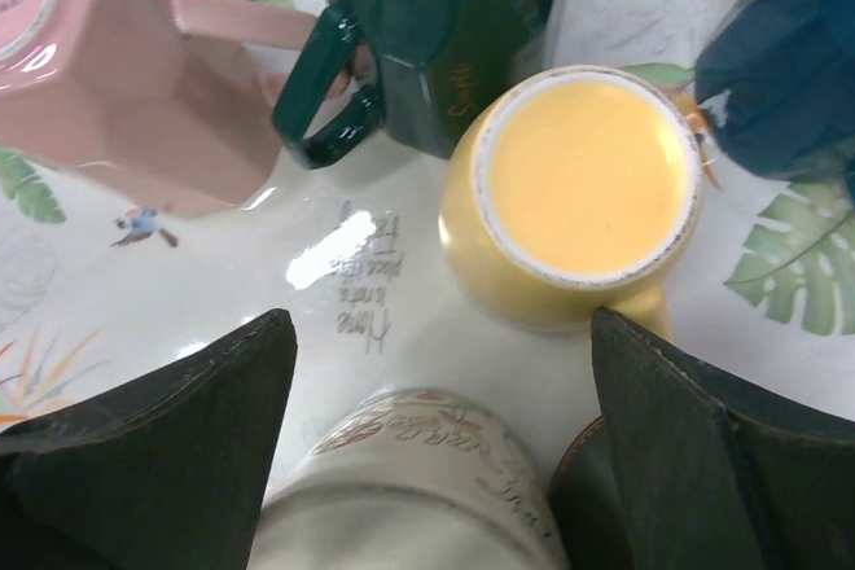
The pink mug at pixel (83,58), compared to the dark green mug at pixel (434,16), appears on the left side in the image.
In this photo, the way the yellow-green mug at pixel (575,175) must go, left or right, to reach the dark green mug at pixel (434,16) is left.
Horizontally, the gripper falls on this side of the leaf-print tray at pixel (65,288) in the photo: right
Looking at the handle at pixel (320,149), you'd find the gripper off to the right in this shot.
